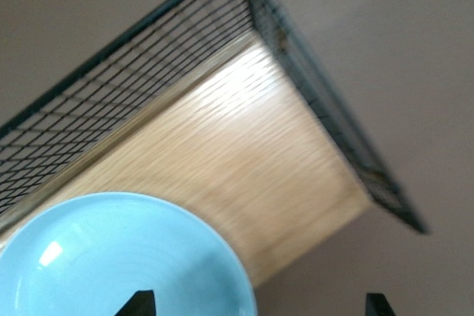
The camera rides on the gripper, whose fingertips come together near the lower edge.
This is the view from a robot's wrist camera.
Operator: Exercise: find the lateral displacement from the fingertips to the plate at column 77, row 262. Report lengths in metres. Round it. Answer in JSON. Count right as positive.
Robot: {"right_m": -0.13}
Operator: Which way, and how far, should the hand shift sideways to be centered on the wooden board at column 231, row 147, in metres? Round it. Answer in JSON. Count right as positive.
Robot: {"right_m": -0.03}
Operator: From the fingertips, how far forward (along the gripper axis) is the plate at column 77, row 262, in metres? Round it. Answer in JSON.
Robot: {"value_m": 0.08}
